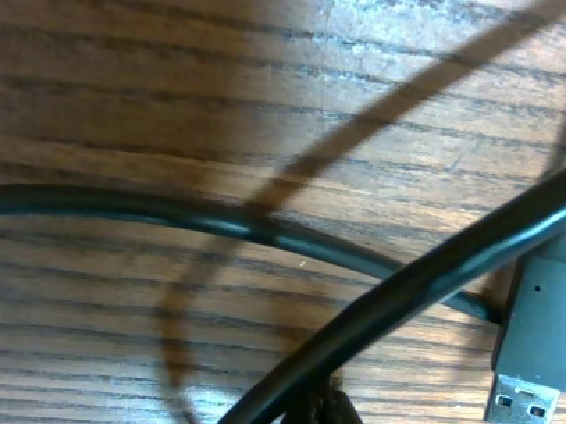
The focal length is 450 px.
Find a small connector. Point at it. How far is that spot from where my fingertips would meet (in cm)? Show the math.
Where the fingertips would meet: pixel (320, 411), depth ≈ 9.5 cm
Small connector: pixel (520, 409), depth ≈ 8.8 cm
Ahead = object depth - fingertip depth = 8.8 - 9.5 = -0.7 cm
Right of the fingertips ≈ 3.9 cm
Down from the fingertips ≈ -0.3 cm
Straight-line distance = sqrt(ahead^2 + right^2 + down^2) = sqrt((-0.7)^2 + 3.9^2 + (-0.3)^2) = 4.0 cm
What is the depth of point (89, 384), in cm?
8.1
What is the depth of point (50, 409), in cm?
8.2
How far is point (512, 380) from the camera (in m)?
0.086
